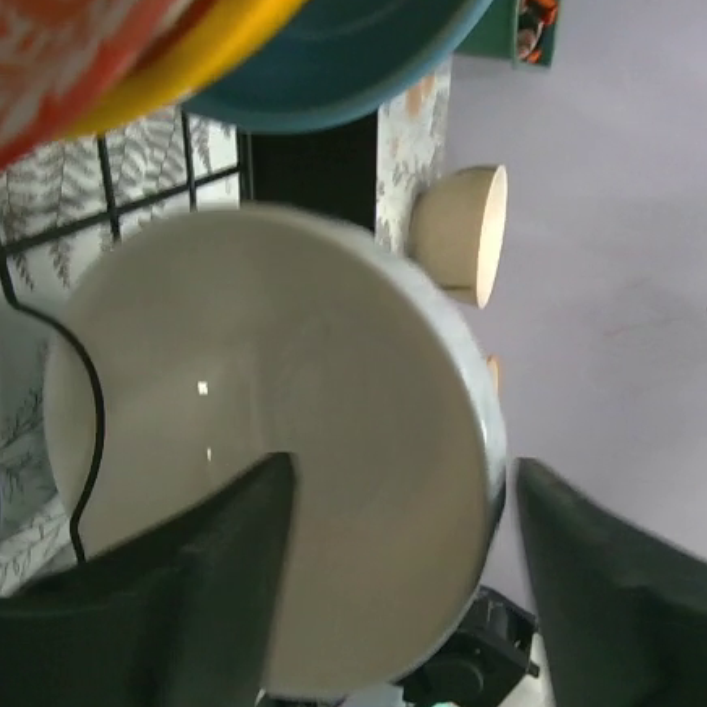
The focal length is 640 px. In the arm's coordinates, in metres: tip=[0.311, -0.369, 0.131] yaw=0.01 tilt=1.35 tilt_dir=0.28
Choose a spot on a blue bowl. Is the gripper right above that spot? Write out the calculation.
Blue bowl: pixel (347, 54)
Spot straight below the gripper: (13, 405)
Error right in the image ≈ 0.049 m
Error up in the image ≈ 0.081 m
Image right, in the arm's axes = (cos(yaw), sin(yaw)) = (cos(0.01), sin(0.01)) = (1.000, 0.010)
Image up, in the arm's axes = (-sin(yaw), cos(yaw)) = (-0.010, 1.000)
Move = error right × image right + error up × image up = 0.049 × (1.000, 0.010) + 0.081 × (-0.010, 1.000) = (0.048, 0.081) m
Goal = tip + move = (0.311, -0.369) + (0.048, 0.081) = (0.359, -0.288) m
Distance to move = √(0.048² + 0.081²) = 0.094 m
Lined up (within 0.02 m)? 0.094 ≥ 0.02, so no
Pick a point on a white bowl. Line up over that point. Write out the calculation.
White bowl: pixel (459, 216)
Spot straight below the gripper: (13, 405)
Error right in the image ≈ 0.358 m
Error up in the image ≈ -0.068 m (measured in the arm's xy plane; from this camera angle, the point appears above the landing spot)
Image right, in the arm's axes = (cos(yaw), sin(yaw)) = (cos(0.01), sin(0.01)) = (1.000, 0.010)
Image up, in the arm's axes = (-sin(yaw), cos(yaw)) = (-0.010, 1.000)
Move = error right × image right + error up × image up = 0.358 × (1.000, 0.010) + (-0.068) × (-0.010, 1.000) = (0.359, -0.064) m
Goal = tip + move = (0.311, -0.369) + (0.359, -0.064) = (0.670, -0.433) m
Distance to move = √(0.359² + (-0.064)²) = 0.365 m
Lined up before the move (within 0.02 m)? 0.365 ≥ 0.02, so no
